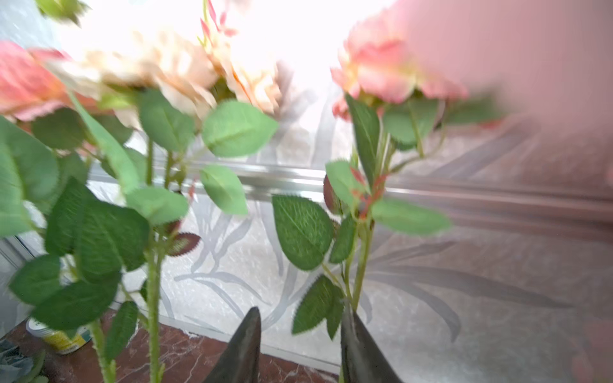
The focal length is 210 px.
[INFO] depth at the spot at pixel 314,20: 18.5 centimetres.
[INFO] the spot at pixel 435,355 range from camera: 35.9 centimetres.
[INFO] distance from the spot at pixel 253,275 to the spot at pixel 57,245: 27.4 centimetres.
[INFO] the spot at pixel 57,245 vs the spot at pixel 538,249 closest: The spot at pixel 57,245.
[INFO] the spot at pixel 435,355 → the spot at pixel 314,20 length: 47.9 centimetres.
[INFO] the spot at pixel 187,133 vs the spot at pixel 253,275 farther: The spot at pixel 253,275.
